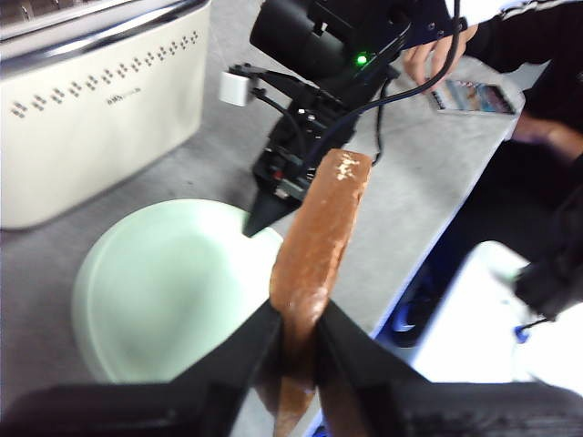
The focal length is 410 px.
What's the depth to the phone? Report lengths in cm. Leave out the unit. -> 73
